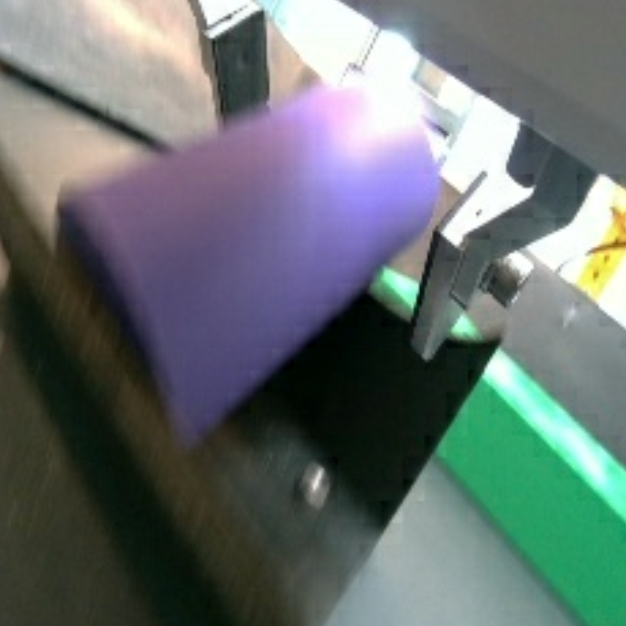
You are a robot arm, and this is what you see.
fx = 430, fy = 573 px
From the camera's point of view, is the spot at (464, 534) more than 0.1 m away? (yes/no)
yes
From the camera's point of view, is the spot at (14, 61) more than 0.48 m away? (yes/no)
no
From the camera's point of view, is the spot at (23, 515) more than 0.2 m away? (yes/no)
no
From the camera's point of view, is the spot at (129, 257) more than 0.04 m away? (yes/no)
yes
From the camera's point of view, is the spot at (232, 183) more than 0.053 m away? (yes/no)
yes
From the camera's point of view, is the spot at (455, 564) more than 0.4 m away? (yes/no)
no
